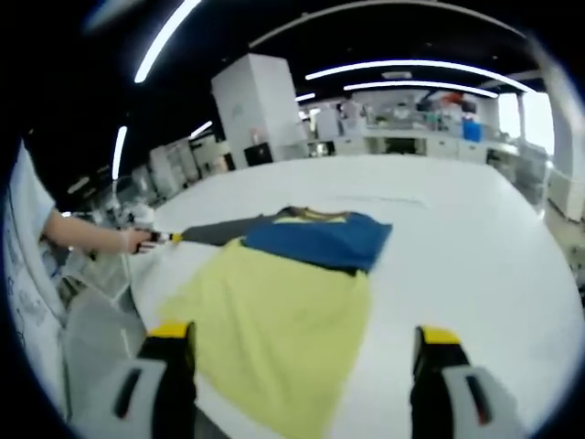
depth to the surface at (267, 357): 19.7 cm
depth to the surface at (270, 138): 253.0 cm
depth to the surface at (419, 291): 22.5 cm
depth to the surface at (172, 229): 69.2 cm
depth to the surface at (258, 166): 139.6 cm
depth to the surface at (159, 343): 6.1 cm
